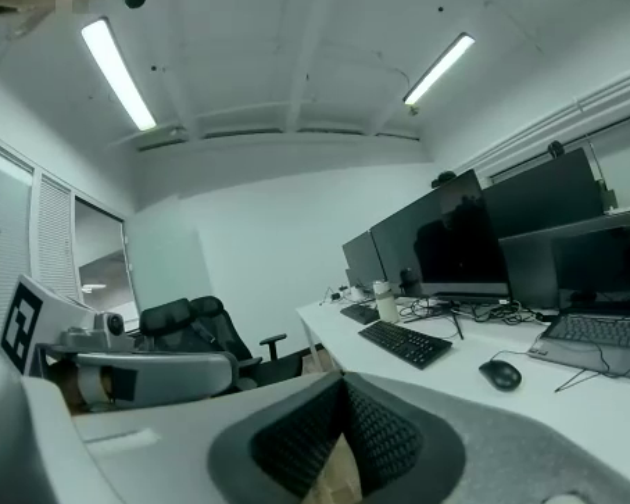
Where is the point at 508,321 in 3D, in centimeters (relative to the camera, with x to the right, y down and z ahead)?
(58.7, 20.4, 46.1)

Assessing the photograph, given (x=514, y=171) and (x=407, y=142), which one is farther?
(x=407, y=142)

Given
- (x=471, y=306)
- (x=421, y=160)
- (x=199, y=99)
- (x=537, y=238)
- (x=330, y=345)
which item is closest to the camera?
(x=537, y=238)

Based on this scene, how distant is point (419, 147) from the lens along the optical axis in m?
3.637

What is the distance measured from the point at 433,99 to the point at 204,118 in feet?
11.273

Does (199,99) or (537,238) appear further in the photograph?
(199,99)

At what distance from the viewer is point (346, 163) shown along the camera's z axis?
10.385 feet

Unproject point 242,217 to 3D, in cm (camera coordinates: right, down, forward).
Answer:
(-92.8, -44.6, 265.0)

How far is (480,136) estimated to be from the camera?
239.7 cm

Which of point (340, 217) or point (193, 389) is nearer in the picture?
point (193, 389)

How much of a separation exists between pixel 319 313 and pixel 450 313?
40.99 inches

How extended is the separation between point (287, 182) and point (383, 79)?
197.5cm

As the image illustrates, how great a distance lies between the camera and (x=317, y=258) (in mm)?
2748

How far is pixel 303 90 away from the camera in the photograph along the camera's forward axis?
7.618 feet

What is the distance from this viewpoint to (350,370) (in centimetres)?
57.7

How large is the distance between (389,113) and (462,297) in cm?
342.1

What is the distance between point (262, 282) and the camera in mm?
2548

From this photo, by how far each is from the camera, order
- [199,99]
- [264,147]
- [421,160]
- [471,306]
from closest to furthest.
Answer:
[471,306]
[199,99]
[264,147]
[421,160]

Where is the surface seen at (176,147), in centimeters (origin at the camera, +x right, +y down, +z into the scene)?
(-198.0, -149.0, 264.2)

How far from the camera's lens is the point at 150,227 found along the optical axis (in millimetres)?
2363

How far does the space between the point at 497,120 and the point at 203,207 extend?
414.0 centimetres

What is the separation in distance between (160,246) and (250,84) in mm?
2216

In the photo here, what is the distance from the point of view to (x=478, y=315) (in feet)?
1.902
